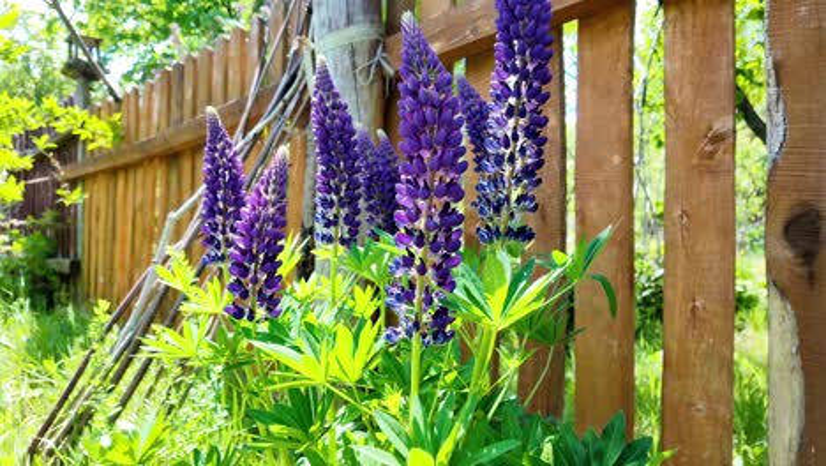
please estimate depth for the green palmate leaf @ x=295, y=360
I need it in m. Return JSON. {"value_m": 1.34}
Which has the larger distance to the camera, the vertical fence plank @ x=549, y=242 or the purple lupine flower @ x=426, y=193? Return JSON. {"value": "vertical fence plank"}
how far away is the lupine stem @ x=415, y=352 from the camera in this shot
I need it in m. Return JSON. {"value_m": 1.36}
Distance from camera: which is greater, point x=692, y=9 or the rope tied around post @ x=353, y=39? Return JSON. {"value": "rope tied around post @ x=353, y=39"}
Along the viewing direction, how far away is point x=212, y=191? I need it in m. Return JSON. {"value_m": 1.66}
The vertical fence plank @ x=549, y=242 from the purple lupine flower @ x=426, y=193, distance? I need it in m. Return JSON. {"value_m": 0.60}
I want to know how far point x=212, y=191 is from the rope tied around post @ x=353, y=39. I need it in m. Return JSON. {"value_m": 0.70}
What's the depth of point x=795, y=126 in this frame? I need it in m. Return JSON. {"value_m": 1.58}
